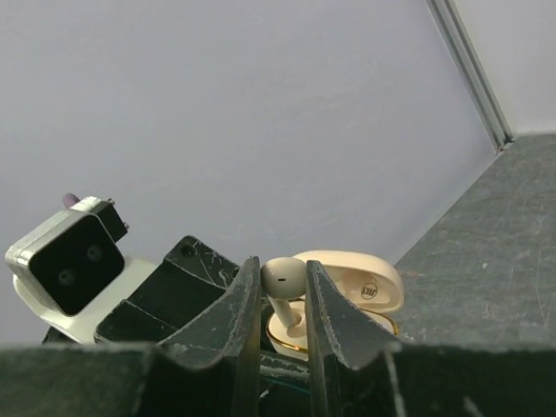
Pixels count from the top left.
The point at x=482, y=272 is more remote from the camera than the point at x=213, y=267 by 34.2cm.
The point at x=516, y=175 is more remote from the camera than the cream-white earbud at x=284, y=274 by 54.6cm.
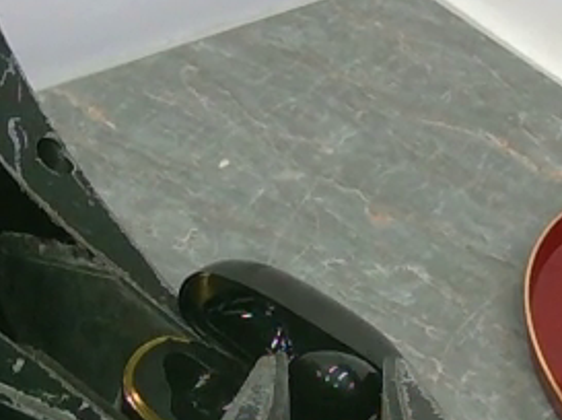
The point at x=143, y=353 is more remote from the camera than the black earbud at x=334, y=390 by 2.6cm.
The point at x=85, y=44 is more remote from the camera than the point at x=532, y=256 by 22.6cm.
